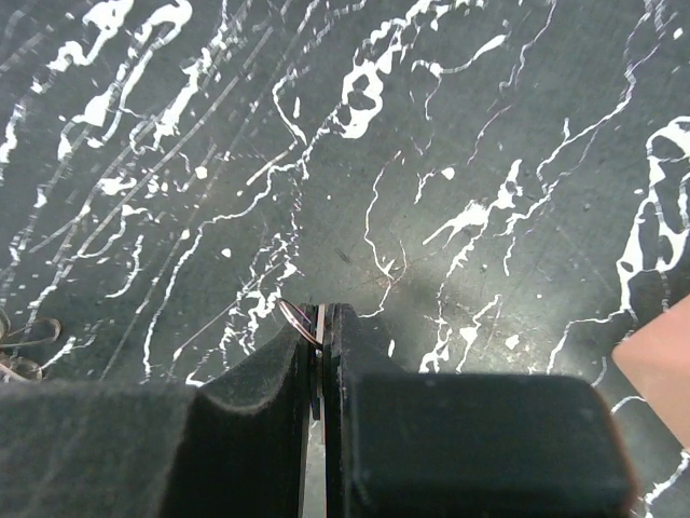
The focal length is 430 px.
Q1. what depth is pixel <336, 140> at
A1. approx. 22.9 cm

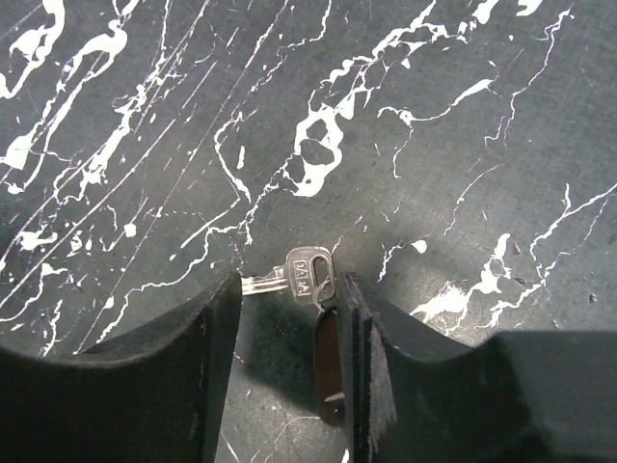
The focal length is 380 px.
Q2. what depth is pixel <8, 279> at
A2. approx. 19.1 cm

